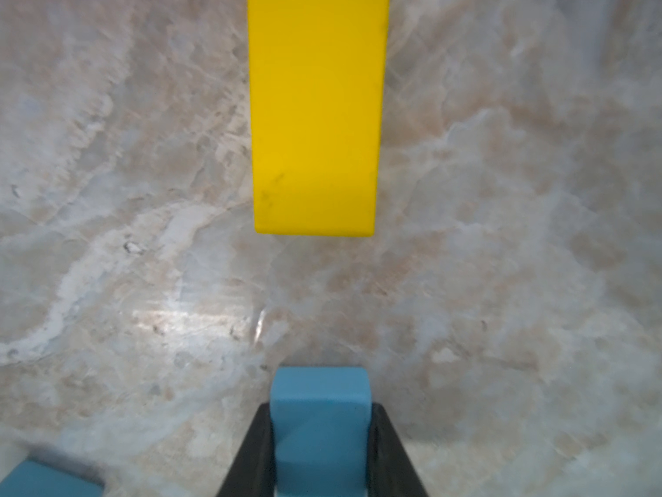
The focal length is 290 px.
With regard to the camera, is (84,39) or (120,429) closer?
(84,39)

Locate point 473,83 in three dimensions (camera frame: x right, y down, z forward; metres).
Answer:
(0.037, -0.040, 0.077)

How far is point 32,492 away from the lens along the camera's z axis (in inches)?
3.74

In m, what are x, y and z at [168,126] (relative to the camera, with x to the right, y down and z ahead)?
(-0.043, -0.030, 0.079)

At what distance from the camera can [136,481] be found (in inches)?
4.20

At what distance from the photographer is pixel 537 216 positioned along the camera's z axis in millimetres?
85

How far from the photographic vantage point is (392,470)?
6.5 cm

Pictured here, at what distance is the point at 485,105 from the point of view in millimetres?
78

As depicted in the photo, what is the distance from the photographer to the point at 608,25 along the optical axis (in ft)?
0.24

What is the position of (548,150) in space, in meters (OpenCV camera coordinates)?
(0.060, -0.025, 0.081)

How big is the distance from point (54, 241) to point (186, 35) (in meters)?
0.07

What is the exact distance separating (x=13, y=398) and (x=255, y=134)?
0.12 m

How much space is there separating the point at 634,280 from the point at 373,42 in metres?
0.10

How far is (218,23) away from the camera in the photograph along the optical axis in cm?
7.4

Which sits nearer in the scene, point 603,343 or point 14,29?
point 14,29

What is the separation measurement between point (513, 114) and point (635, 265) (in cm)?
5.8

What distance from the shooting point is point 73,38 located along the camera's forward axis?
0.07m

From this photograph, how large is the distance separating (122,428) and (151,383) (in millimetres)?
22

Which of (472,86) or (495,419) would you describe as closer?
(472,86)

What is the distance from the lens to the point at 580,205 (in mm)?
84

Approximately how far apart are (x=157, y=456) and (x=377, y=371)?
8.4cm
